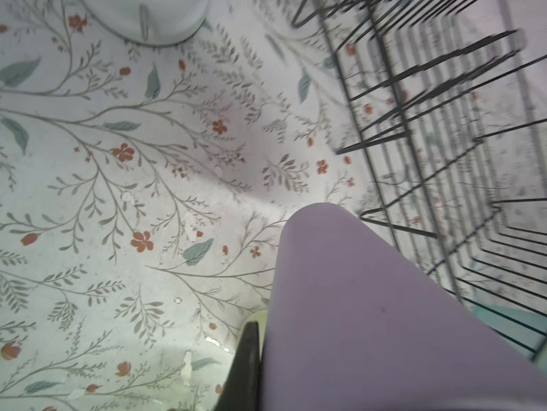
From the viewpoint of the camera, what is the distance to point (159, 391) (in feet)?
0.691

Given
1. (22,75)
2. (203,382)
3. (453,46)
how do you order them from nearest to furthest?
(22,75) < (203,382) < (453,46)

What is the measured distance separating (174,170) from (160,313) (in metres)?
0.126

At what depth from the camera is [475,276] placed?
1.304 ft

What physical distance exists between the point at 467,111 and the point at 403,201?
0.674ft

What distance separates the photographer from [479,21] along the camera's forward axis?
0.411 metres

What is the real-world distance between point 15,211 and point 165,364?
0.565 ft

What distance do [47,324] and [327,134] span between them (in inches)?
12.52

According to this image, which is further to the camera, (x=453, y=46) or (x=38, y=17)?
(x=453, y=46)

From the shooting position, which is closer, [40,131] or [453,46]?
[40,131]

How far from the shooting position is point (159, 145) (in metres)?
0.211

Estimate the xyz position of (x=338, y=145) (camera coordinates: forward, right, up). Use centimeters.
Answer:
(29.0, 8.1, 7.1)

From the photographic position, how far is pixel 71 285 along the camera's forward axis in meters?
0.185

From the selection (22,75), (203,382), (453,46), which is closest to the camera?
(22,75)

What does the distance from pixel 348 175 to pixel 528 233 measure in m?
0.441

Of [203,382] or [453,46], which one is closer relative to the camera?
[203,382]

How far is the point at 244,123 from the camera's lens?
0.243 metres

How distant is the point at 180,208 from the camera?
218mm

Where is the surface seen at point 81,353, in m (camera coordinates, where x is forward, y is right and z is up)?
(0.188, -0.161, -0.116)

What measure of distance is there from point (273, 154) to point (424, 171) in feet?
0.797

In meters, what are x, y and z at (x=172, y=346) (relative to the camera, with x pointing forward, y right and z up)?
(0.215, -0.096, -0.124)

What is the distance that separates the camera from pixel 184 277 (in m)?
0.219

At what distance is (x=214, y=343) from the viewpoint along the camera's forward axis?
0.755 ft
